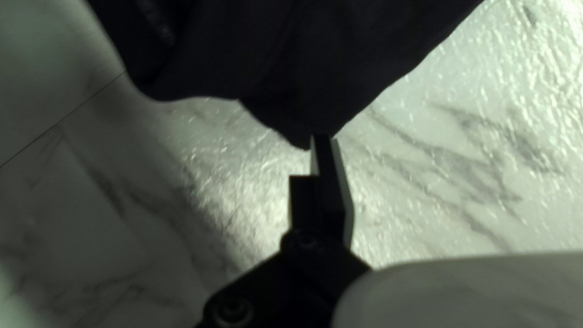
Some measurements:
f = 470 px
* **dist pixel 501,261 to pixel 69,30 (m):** 0.290
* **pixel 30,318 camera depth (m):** 0.344
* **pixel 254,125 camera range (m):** 0.290
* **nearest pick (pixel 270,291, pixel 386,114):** pixel 270,291
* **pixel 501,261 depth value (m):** 0.078
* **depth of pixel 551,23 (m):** 0.259
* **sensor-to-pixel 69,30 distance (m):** 0.287
